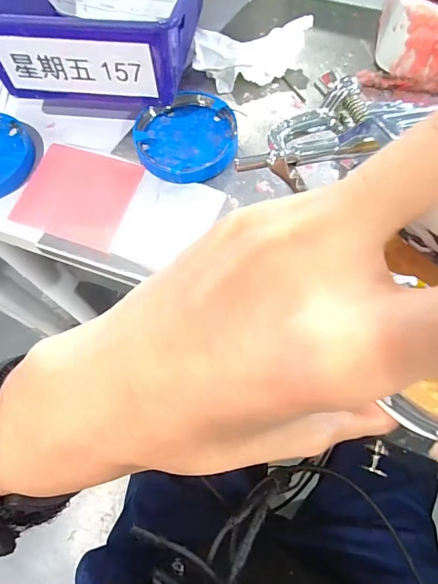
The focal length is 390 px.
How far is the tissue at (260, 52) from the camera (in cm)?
32.7
